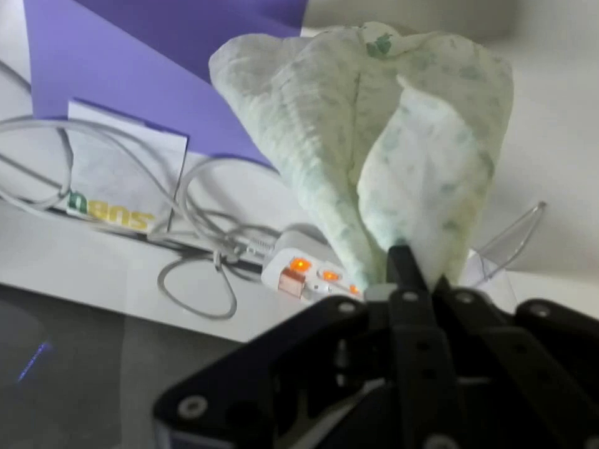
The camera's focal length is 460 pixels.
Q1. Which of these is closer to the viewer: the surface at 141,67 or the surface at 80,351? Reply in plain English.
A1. Of the surface at 141,67 and the surface at 80,351, nearest the camera position is the surface at 141,67.

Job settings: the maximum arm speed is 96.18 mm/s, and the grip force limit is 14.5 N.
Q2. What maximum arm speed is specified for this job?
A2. 96.18 mm/s

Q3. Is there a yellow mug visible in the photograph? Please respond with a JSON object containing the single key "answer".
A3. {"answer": "no"}

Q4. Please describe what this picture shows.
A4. A black robotic gripper holds a pale patterned cloth above a white surface on which there are cables, a purple item and a white device with orange lights.

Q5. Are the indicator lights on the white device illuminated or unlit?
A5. The indicator lights are illuminated.

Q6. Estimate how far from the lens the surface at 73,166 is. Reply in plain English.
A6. The estimated depth of the surface at 73,166 from the camera is 54.8 centimetres.

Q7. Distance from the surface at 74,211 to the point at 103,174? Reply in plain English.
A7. The actual distance between the point at 103,174 and the surface at 74,211 is close to 7.3 centimetres.

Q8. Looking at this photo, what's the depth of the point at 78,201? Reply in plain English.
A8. In camera coordinates, the point at 78,201 has a depth of 57.5 centimetres.

